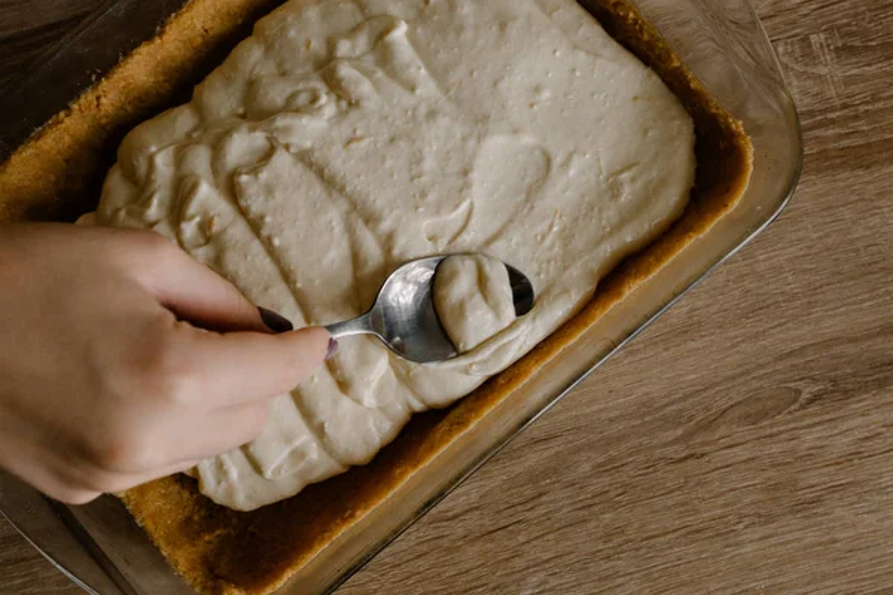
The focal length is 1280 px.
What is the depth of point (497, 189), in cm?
45.8
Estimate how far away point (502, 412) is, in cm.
45.5
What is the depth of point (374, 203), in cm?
45.2
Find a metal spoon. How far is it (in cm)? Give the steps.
Position in the image: (418, 313)
Edges: (329, 332), (532, 286)
Size in pixels = √((532 - 329)² + (332 - 286)²) = 208 px
True size ≈ 7.2 cm
Depth = focal length · true size / size in pixels = 1280 · 7.2 / 208 = 44.3 cm
